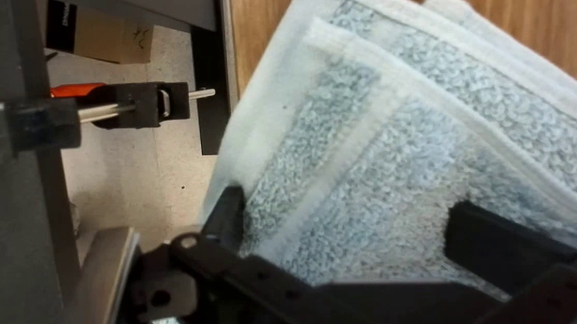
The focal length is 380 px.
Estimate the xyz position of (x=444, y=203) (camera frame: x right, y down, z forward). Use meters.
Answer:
(0.057, 0.015, 0.141)

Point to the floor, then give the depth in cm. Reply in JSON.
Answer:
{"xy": [168, 174], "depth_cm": 87.2}

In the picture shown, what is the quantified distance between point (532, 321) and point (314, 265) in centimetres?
8.3

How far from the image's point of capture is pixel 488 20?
13.1 centimetres

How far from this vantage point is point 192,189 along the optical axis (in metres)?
0.88

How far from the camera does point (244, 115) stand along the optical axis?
0.483 feet

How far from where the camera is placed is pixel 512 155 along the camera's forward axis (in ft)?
0.43

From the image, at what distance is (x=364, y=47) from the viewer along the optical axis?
0.13m

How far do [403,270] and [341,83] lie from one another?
0.07m

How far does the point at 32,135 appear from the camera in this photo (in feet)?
0.40

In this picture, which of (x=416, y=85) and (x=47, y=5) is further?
(x=47, y=5)

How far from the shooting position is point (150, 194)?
88.7cm

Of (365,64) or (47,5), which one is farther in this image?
(47,5)

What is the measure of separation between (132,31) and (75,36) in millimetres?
100

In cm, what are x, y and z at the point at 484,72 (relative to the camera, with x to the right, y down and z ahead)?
(6.8, -3.1, 13.3)

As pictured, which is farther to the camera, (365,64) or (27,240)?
(27,240)

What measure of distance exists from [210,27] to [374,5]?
24.52 inches

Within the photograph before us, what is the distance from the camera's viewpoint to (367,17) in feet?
0.45
